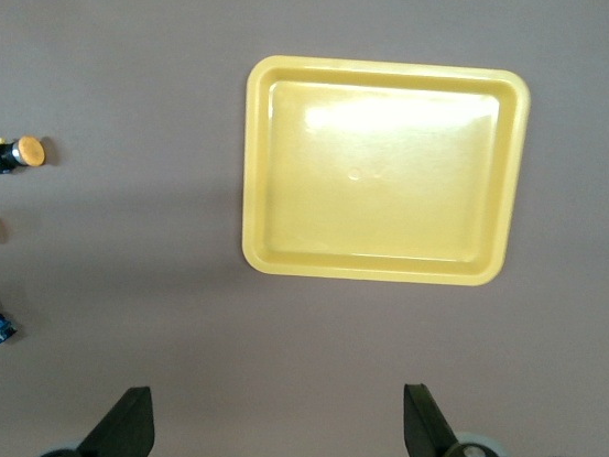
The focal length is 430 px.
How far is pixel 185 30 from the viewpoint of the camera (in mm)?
517

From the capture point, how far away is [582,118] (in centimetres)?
52.8

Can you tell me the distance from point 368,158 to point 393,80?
3.80 inches

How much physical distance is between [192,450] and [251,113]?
494 mm

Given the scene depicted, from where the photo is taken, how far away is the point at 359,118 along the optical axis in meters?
0.53

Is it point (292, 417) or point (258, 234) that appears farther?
point (292, 417)

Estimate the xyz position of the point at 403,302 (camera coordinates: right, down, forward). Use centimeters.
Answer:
(13.5, 10.0, 57.6)

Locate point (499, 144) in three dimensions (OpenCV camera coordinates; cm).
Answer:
(24.4, -10.5, 53.1)

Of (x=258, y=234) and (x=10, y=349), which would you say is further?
(x=10, y=349)

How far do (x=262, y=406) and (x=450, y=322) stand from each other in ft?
0.96

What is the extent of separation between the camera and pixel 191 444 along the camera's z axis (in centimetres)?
62.3

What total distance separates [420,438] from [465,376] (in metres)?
0.53

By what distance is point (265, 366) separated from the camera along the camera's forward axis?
59.8 centimetres

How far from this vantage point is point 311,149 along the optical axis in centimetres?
54.2

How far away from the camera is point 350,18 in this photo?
1.678 feet

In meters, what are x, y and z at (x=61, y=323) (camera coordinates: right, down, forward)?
(-0.340, 0.133, 0.591)

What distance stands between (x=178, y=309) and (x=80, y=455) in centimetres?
49.0

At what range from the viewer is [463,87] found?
51.9 centimetres

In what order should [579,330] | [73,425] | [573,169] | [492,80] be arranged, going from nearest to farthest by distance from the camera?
[492,80] → [573,169] → [579,330] → [73,425]

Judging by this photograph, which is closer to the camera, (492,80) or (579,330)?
(492,80)

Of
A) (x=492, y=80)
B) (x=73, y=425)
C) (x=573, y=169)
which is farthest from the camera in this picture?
(x=73, y=425)

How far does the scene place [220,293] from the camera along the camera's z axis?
57.9 centimetres

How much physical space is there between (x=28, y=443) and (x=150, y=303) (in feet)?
0.99
